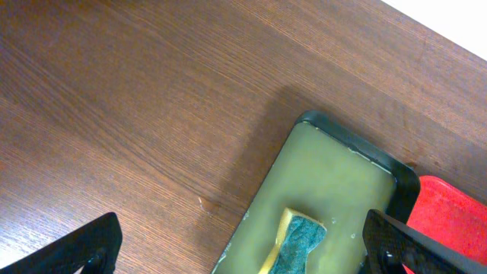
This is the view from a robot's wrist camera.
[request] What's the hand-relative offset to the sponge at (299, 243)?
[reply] right by 0.068 m, down by 0.179 m, forward by 0.145 m
